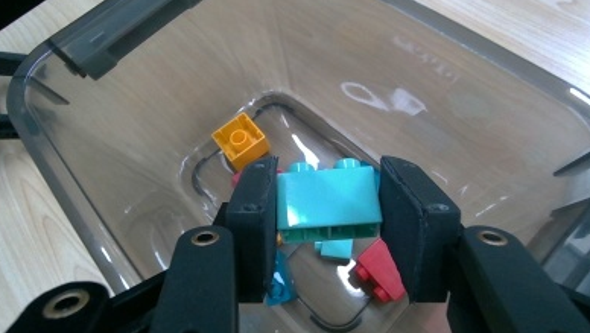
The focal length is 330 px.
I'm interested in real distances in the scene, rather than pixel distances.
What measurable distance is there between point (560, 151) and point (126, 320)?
151 mm

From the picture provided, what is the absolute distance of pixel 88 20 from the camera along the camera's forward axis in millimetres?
177

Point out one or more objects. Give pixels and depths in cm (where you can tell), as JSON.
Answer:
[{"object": "teal brick", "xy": [327, 198], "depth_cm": 9.9}, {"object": "clear plastic tub", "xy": [171, 81]}, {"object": "orange brick", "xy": [241, 139], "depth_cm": 25.6}]

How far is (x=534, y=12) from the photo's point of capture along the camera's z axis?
287 millimetres

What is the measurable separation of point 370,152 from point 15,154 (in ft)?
1.069

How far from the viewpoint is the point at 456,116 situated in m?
0.164

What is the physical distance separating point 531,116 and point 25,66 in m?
0.234

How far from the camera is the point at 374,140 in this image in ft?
0.804

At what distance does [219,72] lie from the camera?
0.834 ft

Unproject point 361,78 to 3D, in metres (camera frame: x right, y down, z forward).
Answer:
(0.041, -0.054, 0.203)

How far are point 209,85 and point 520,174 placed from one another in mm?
212

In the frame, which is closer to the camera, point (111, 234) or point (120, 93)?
point (111, 234)

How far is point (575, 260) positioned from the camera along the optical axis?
0.096 meters

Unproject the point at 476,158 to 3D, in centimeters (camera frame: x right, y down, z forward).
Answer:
(9.8, -0.4, 17.5)

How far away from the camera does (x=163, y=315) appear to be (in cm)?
5.0

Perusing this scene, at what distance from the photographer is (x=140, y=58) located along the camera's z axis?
206mm

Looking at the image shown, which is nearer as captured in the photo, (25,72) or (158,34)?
(25,72)
